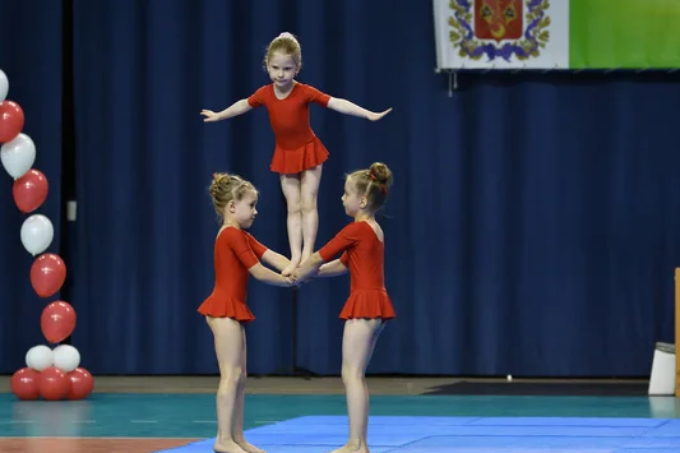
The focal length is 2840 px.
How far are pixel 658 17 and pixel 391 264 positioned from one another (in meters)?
2.87

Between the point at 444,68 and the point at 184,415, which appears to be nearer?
the point at 184,415

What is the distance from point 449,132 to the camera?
71.7 ft

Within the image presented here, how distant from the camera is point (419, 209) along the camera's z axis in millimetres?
21938

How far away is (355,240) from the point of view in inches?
481

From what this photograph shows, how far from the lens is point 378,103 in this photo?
72.1ft

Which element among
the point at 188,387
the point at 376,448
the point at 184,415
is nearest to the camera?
the point at 376,448

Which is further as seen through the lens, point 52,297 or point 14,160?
point 52,297

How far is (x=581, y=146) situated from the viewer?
21.6m

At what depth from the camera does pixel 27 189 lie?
18.8 m

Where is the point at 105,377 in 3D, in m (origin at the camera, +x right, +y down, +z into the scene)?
(-1.87, 1.20, 22.59)

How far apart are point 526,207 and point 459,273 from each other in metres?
0.73

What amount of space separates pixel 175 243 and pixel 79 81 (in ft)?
4.94

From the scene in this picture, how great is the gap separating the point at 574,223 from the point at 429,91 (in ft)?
5.02

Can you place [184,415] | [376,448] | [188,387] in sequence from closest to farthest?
[376,448]
[184,415]
[188,387]

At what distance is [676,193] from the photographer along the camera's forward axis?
21.4 metres

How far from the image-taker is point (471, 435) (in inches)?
570

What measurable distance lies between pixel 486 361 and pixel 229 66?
121 inches

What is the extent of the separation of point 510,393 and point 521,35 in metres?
3.05

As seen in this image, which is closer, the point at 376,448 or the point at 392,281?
the point at 376,448

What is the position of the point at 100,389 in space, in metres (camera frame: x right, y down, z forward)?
(-1.75, 1.19, 20.70)

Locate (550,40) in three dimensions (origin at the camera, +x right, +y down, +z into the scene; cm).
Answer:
(158, -140, 2130)

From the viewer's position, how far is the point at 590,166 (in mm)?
21627
